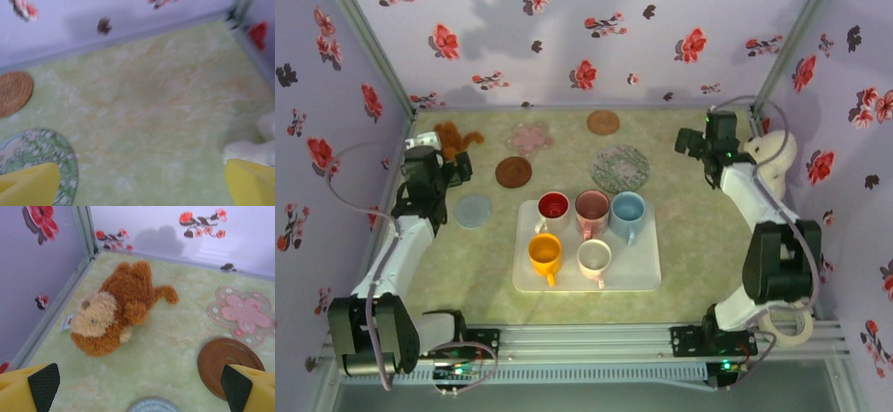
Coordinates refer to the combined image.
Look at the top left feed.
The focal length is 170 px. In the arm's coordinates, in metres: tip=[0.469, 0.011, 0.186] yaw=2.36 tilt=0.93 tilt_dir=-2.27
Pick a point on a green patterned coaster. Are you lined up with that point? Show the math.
Green patterned coaster: pixel (38, 158)
Spot straight below the gripper: (154, 183)
Error right in the picture ≈ -0.189 m
Error up in the picture ≈ 0.040 m
Picture right, in the arm's axes = (cos(yaw), sin(yaw)) = (cos(2.36), sin(2.36)) = (-0.710, 0.704)
Picture up, in the arm's axes = (-sin(yaw), cos(yaw)) = (-0.704, -0.710)
Move = error right * picture right + error up * picture up = -0.189 * (-0.710, 0.704) + 0.040 * (-0.704, -0.710) = (0.106, -0.161) m
Target = tip + move = (0.469, 0.011) + (0.106, -0.161) = (0.575, -0.150) m
Length of the move = sqrt(0.106^2 + (-0.161)^2) = 0.193 m
Lined up (within 0.02 m)? 0.193 >= 0.02, so no
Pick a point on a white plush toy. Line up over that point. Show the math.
White plush toy: pixel (253, 150)
Spot straight below the gripper: (154, 183)
Error right in the picture ≈ 0.125 m
Error up in the picture ≈ 0.031 m
Picture right, in the arm's axes = (cos(yaw), sin(yaw)) = (cos(2.36), sin(2.36)) = (-0.710, 0.704)
Picture up, in the arm's axes = (-sin(yaw), cos(yaw)) = (-0.704, -0.710)
Move = error right * picture right + error up * picture up = 0.125 * (-0.710, 0.704) + 0.031 * (-0.704, -0.710) = (-0.111, 0.066) m
Target = tip + move = (0.469, 0.011) + (-0.111, 0.066) = (0.358, 0.077) m
Length of the move = sqrt((-0.111)^2 + 0.066^2) = 0.129 m
Lined up before the move (within 0.02 m)? 0.129 >= 0.02, so no
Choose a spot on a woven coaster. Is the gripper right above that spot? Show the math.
Woven coaster: pixel (13, 92)
Spot straight below the gripper: (154, 183)
Error right in the picture ≈ -0.276 m
Error up in the picture ≈ 0.170 m
Picture right, in the arm's axes = (cos(yaw), sin(yaw)) = (cos(2.36), sin(2.36)) = (-0.710, 0.704)
Picture up, in the arm's axes = (-sin(yaw), cos(yaw)) = (-0.704, -0.710)
Move = error right * picture right + error up * picture up = -0.276 * (-0.710, 0.704) + 0.170 * (-0.704, -0.710) = (0.076, -0.315) m
Target = tip + move = (0.469, 0.011) + (0.076, -0.315) = (0.545, -0.304) m
Length of the move = sqrt(0.076^2 + (-0.315)^2) = 0.324 m
Lined up (within 0.02 m)? 0.324 >= 0.02, so no
